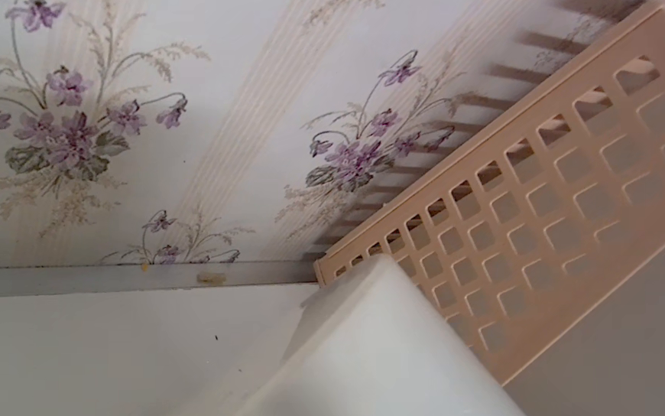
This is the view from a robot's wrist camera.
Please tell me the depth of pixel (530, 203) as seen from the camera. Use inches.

Approximately 13.6 in.

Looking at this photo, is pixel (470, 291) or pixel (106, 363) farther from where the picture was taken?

Pixel (470, 291) is farther.

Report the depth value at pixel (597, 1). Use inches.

Somewhere near 14.0 in.

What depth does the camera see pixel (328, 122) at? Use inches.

I'd estimate 13.8 in.

